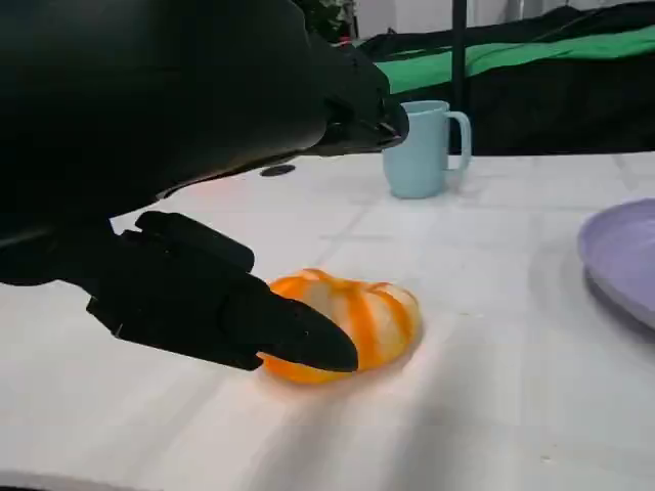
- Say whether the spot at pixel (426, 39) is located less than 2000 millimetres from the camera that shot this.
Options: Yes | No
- Yes
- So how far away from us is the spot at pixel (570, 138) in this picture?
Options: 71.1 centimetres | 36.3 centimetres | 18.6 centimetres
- 71.1 centimetres
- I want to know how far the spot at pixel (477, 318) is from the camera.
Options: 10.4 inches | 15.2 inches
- 10.4 inches
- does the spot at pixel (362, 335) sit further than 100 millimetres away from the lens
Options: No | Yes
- Yes
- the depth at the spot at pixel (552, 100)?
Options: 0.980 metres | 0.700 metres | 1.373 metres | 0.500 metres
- 0.700 metres
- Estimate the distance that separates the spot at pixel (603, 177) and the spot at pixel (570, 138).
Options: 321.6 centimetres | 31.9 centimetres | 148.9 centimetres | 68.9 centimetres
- 31.9 centimetres
